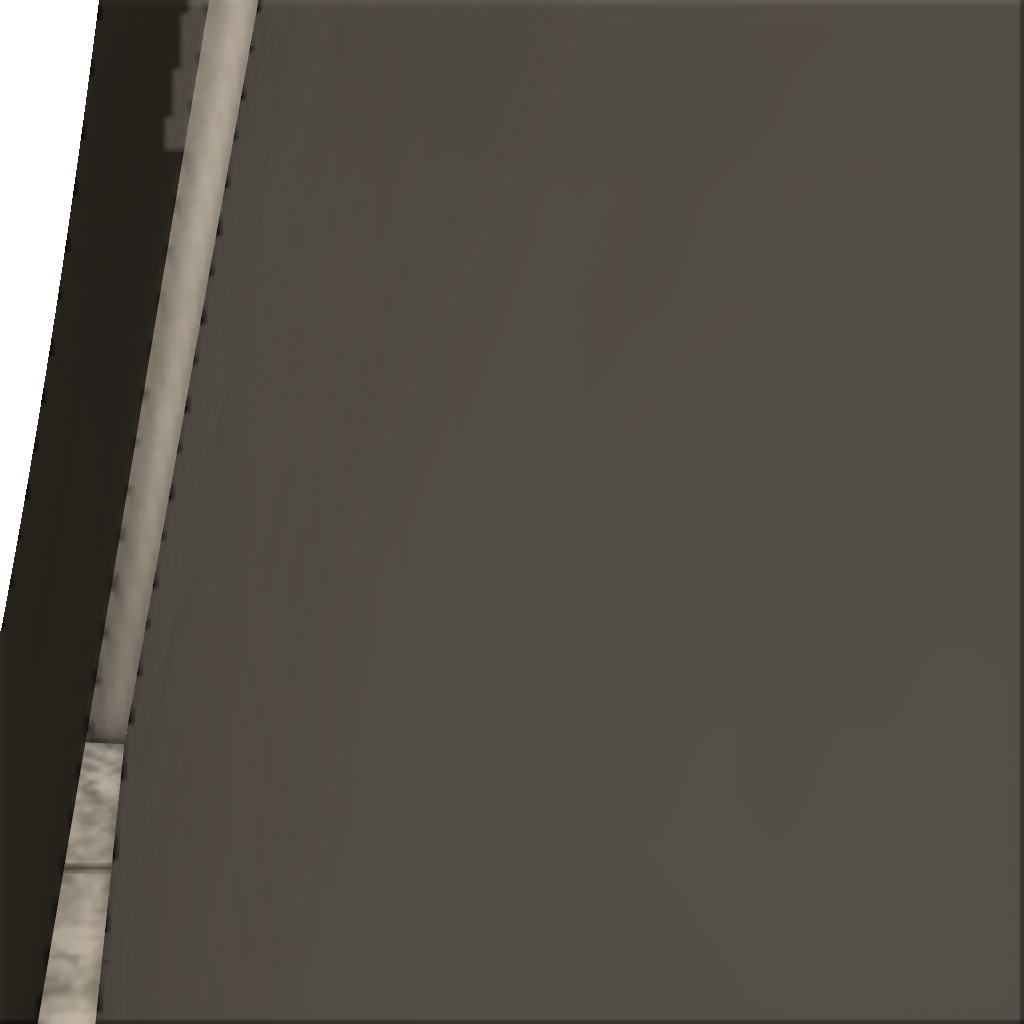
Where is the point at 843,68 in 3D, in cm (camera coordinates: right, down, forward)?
(2.7, -3.7, 7.4)

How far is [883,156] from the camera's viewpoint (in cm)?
6.9

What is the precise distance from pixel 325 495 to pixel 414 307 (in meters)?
0.073

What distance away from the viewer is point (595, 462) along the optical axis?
10.4 cm

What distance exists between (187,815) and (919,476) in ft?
1.415

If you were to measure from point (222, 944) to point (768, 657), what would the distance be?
0.882 ft

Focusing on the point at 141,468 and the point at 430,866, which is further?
the point at 141,468

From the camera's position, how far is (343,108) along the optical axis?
1.044ft

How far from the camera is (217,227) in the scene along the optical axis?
1.076 meters

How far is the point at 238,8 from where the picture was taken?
3.301ft

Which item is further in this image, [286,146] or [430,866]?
[286,146]

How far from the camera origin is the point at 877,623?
0.062 meters

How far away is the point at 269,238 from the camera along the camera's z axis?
48.7 centimetres

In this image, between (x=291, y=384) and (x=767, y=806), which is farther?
(x=291, y=384)

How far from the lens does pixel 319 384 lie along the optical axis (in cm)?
27.7

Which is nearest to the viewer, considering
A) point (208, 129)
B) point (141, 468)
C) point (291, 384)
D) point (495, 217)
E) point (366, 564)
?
point (495, 217)

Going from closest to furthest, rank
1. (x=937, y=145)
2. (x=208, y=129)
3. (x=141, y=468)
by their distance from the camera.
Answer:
1. (x=937, y=145)
2. (x=208, y=129)
3. (x=141, y=468)

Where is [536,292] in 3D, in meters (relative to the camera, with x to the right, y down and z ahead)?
(0.003, -0.031, 0.128)

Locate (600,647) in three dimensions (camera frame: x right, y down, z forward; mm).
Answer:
(9, 14, 96)

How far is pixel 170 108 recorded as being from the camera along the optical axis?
0.266 ft

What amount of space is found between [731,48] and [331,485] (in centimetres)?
16.7

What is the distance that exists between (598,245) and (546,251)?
1.7 cm

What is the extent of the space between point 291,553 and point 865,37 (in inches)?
9.11
